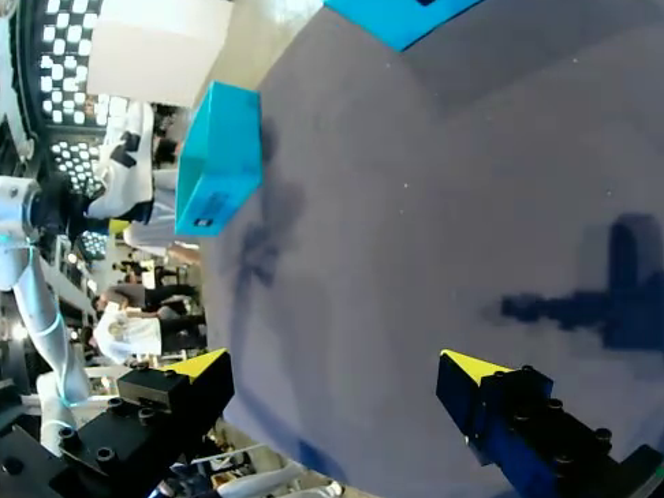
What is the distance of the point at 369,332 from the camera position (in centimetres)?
37.3

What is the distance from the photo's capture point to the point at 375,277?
0.37 m

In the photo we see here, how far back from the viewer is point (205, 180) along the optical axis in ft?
1.89

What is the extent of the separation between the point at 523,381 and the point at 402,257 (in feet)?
0.89

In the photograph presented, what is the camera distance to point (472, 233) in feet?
0.89

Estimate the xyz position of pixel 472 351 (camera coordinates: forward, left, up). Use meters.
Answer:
(0.262, -0.146, -0.107)

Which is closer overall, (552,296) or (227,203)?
(552,296)

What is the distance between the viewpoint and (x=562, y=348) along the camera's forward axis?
0.19 m

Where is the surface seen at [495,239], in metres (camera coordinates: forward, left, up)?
(0.250, -0.160, 0.010)

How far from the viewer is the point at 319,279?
462mm

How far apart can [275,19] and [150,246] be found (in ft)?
10.01

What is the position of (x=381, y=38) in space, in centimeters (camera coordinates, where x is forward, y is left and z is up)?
(31.0, -6.6, 28.6)

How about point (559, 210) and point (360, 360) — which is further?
point (360, 360)

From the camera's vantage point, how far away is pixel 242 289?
0.70 metres

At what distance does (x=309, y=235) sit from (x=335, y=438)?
1.175 feet

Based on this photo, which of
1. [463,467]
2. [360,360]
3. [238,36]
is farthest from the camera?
[238,36]

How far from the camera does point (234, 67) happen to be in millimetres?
3485

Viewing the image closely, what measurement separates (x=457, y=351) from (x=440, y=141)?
9.30 inches

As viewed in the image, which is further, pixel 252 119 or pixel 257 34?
pixel 257 34

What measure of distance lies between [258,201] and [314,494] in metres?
1.96

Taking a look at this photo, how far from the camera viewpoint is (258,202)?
64.3cm

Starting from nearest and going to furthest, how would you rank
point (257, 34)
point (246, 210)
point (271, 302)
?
point (271, 302) → point (246, 210) → point (257, 34)

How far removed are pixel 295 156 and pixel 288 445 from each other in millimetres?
621
